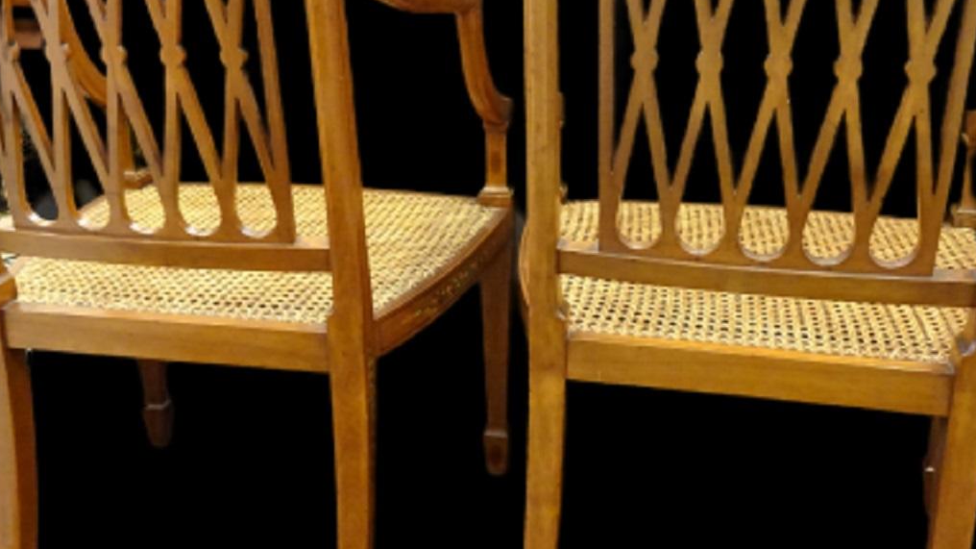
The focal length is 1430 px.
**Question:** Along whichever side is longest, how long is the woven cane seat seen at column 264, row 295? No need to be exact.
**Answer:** 0.51 meters

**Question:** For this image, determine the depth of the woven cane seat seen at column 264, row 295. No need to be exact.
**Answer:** 1.44 meters

